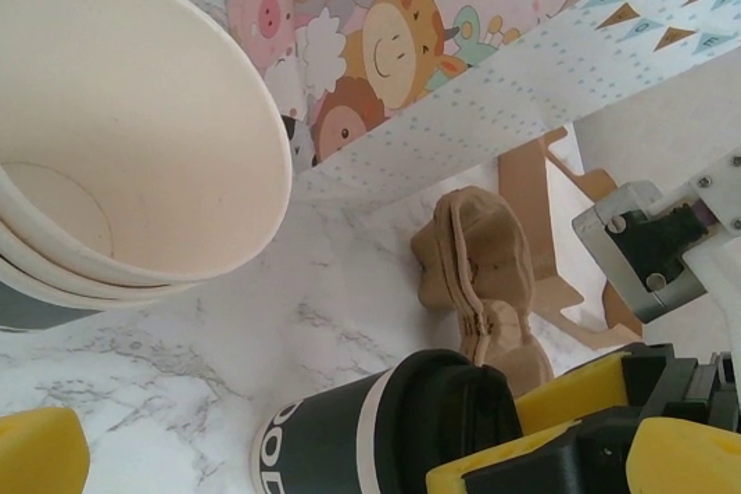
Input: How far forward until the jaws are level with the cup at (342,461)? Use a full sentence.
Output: Moving straight along its axis, the tool tip reaches the level of the cup at (342,461) after 3.6in.
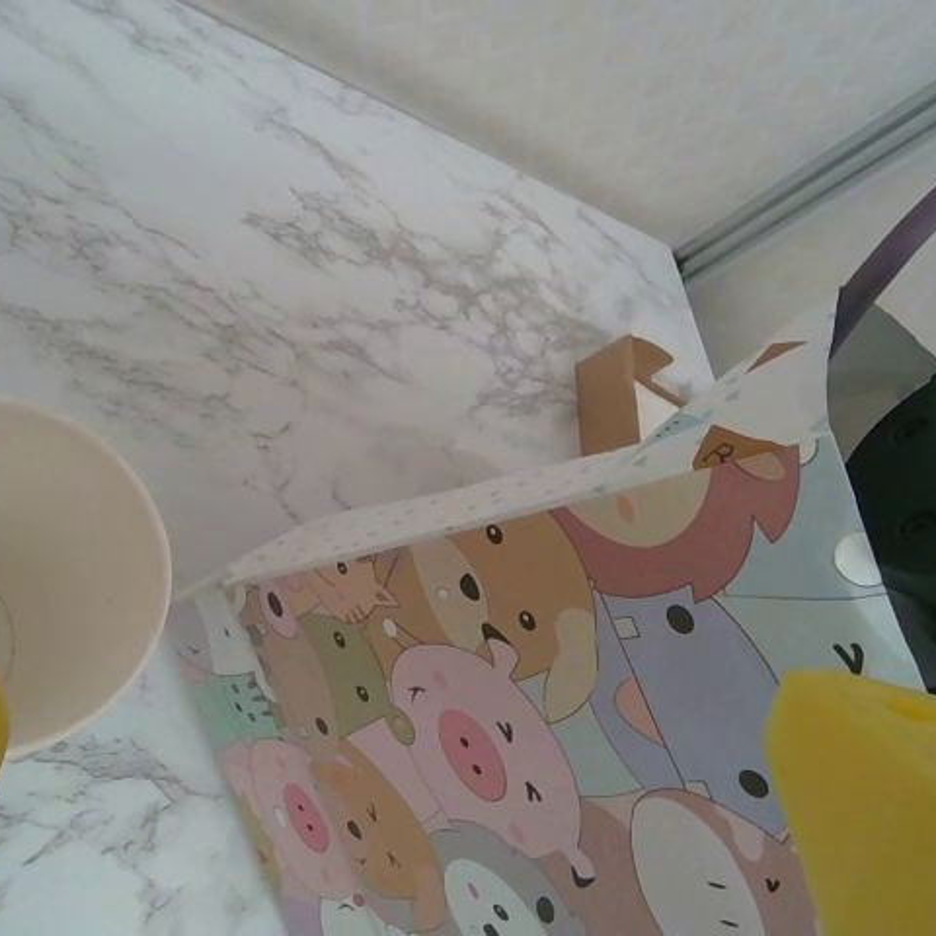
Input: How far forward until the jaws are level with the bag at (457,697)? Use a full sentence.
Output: Moving straight along its axis, the tool tip reaches the level of the bag at (457,697) after 3.0in.
